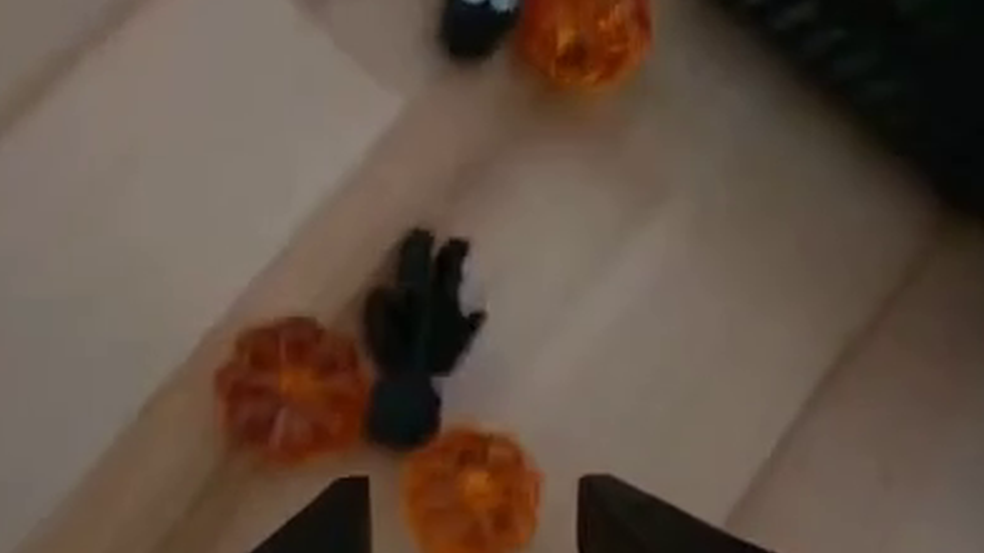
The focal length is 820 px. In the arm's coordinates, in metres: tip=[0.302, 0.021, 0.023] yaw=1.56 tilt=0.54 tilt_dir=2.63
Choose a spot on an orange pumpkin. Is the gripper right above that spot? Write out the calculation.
Orange pumpkin: at (473, 493)
Spot straight below the gripper: (441, 509)
Gap right in the image ≈ 0.005 m
Gap up in the image ≈ 0.003 m
Image right, in the arm's axes = (cos(yaw), sin(yaw)) = (cos(1.56), sin(1.56)) = (0.011, 1.000)
Image up, in the arm's axes = (-sin(yaw), cos(yaw)) = (-1.000, 0.011)
Move = gap right × image right + gap up × image up = 0.005 × (0.011, 1.000) + 0.003 × (-1.000, 0.011) = (-0.003, 0.005) m
Target = tip + move = (0.302, 0.021) + (-0.003, 0.005) = (0.299, 0.026) m
Distance to move = √((-0.003)² + 0.005²) = 0.006 m
Lined up (within 0.02 m)? 0.006 < 0.02, so yes
